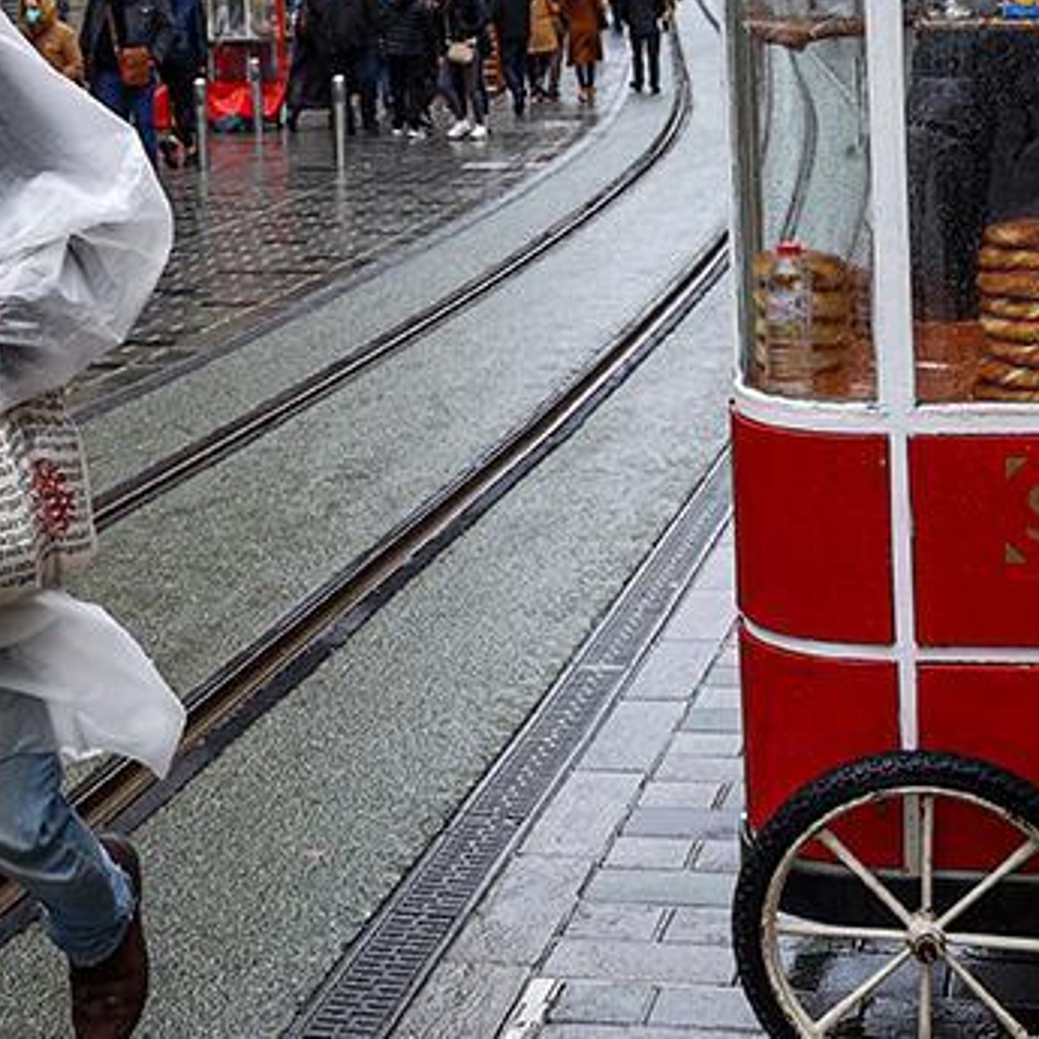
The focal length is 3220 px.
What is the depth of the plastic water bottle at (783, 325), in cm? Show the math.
Endpoints: (786, 241), (786, 391)
Physical size ≈ 23.9 cm
Size in the image = 391 − 241 = 150 px
Distance = focal length × physical size ÷ size in the image = 3220 × 23.9 ÷ 150 = 513.1 cm
